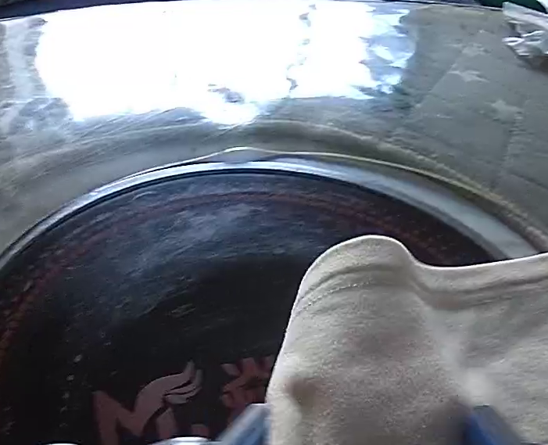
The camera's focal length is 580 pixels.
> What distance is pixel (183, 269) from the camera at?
0.221 meters
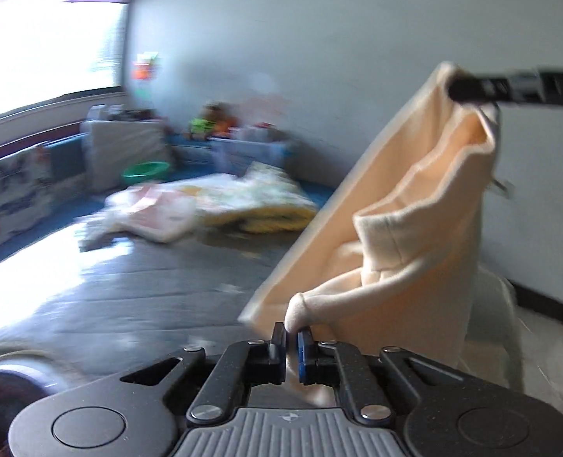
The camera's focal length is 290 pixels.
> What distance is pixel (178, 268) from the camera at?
0.340 meters
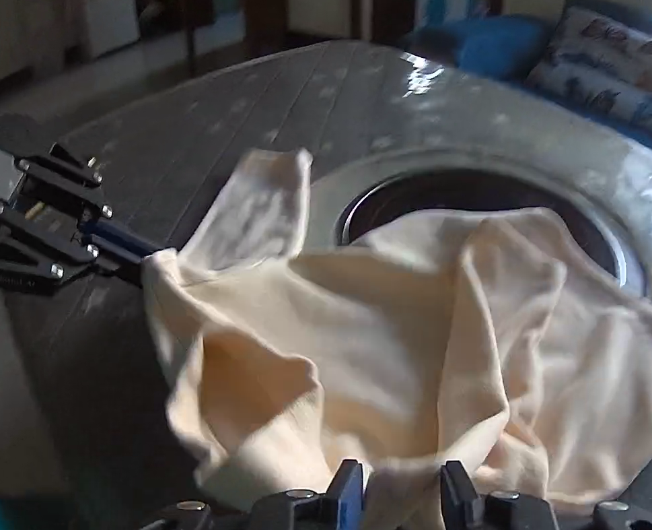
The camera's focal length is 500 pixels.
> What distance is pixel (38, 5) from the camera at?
3.666 meters
